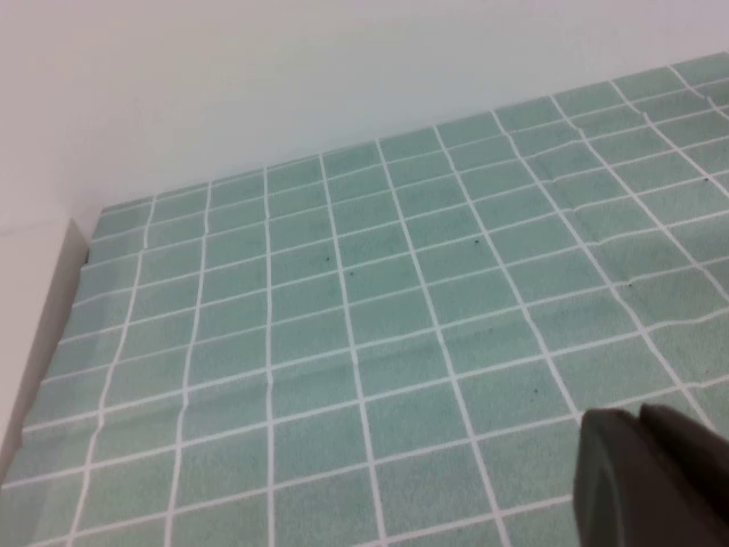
The surface at (398, 324) or the white board @ (40, 320): which one is nearer the camera?
[a] the surface at (398, 324)
[b] the white board @ (40, 320)
a
The surface at (590, 185) or the surface at (346, 494): which one is nearer the camera?
[a] the surface at (346, 494)
[b] the surface at (590, 185)
a
The surface at (318, 446) or the surface at (169, 378): which one is nearer the camera?
[a] the surface at (318, 446)
[b] the surface at (169, 378)
a
The surface at (637, 80) or the surface at (637, 303): which one is nearer the camera?
[a] the surface at (637, 303)
[b] the surface at (637, 80)
a
The white board @ (40, 320) to the surface at (590, 185), how far?
[a] 388mm
[b] 819mm
a
